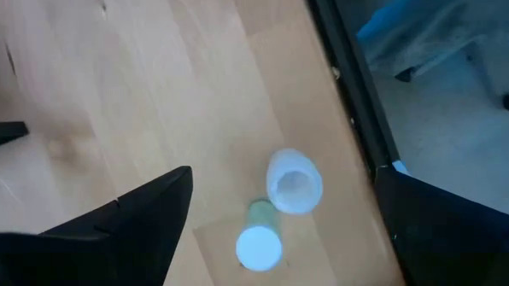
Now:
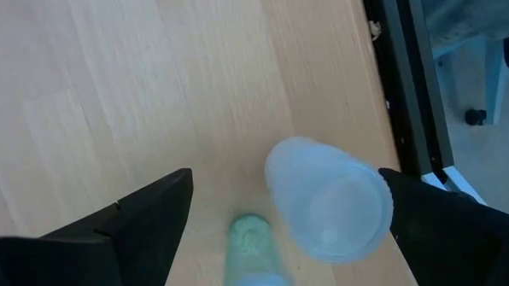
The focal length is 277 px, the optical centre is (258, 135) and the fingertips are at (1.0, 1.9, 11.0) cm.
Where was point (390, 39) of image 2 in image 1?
[345, 82]
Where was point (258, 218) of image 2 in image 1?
[266, 202]
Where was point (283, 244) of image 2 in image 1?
[284, 219]
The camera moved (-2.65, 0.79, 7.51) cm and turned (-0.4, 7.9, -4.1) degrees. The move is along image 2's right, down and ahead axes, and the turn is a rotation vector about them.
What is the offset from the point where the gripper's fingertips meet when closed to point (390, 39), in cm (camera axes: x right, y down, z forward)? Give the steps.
In image 1: (345, 82)
Lens distortion: small
Corrected for the turn = (345, 82) rotated by (0.4, -7.9, 4.1) degrees = (308, 87)
Shift in x = 308 - 390 = -82 px
Pixels from centre = 308 - 258 = 50 px
Depth = (focal length * move right - pixels from centre * move ahead) / shift = (277 * (-2.65) - 50 * 7.51) / (-82) = (-734.05 - 375.5) / (-82) = -1109.55 / (-82) = 13.5 cm
Right of the camera = (x - centre x) * depth / focal length = (390 - 258) * 13.5 / 277 = 6.4 cm
Down from the camera = (y - centre y) * depth / focal length = (39 - 135) * 13.5 / 277 = -4.7 cm
From the fingertips = (right, down, depth) - fingertips = (6.4, -4.7, 13.5) - (1.0, 1.9, 11.0) = (5.4, -6.6, 2.5) cm
Between the fingers? no
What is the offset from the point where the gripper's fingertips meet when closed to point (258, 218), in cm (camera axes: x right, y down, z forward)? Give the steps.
In image 1: (266, 202)
Lens distortion: small
Corrected for the turn = (266, 202) rotated by (0.4, -7.9, 4.1) degrees = (223, 199)
Shift in x = 223 - 258 = -35 px
Pixels from centre = 223 - 258 = -35 px
Depth = (focal length * move right - pixels from centre * move ahead) / shift = (277 * (-2.65) - (-35) * 7.51) / (-35) = (-734.05 - (-262.85)) / (-35) = -471.2 / (-35) = 13.5 cm
Right of the camera = (x - centre x) * depth / focal length = (258 - 258) * 13.5 / 277 = 0.0 cm
Down from the camera = (y - centre y) * depth / focal length = (218 - 135) * 13.5 / 277 = 4.0 cm
From the fingertips = (right, down, depth) - fingertips = (0.0, 4.0, 13.5) - (1.0, 1.9, 11.0) = (-1.0, 2.1, 2.5) cm
Between the fingers? no
